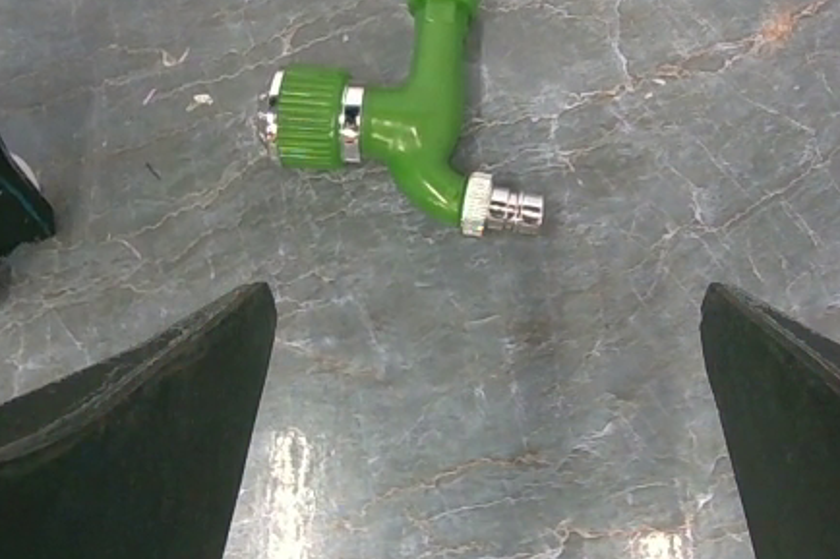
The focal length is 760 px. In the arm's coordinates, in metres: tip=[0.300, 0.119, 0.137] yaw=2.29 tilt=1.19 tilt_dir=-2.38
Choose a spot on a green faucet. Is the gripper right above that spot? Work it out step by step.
Green faucet: at (401, 117)
Going straight down, the gripper lands at: (527, 367)
Offset right in the picture ≈ -0.040 m
Offset up in the picture ≈ 0.084 m
Picture right, in the arm's axes = (cos(yaw), sin(yaw)) = (cos(2.29), sin(2.29)) = (-0.659, 0.752)
Picture up, in the arm's axes = (-sin(yaw), cos(yaw)) = (-0.752, -0.659)
Move = offset right × picture right + offset up × picture up = -0.040 × (-0.659, 0.752) + 0.084 × (-0.752, -0.659) = (-0.037, -0.085) m
New position = tip + move = (0.300, 0.119) + (-0.037, -0.085) = (0.263, 0.034) m
Distance to move = √((-0.037)² + (-0.085)²) = 0.093 m
Lined up (within 0.02 m)? 0.093 ≥ 0.02, so no
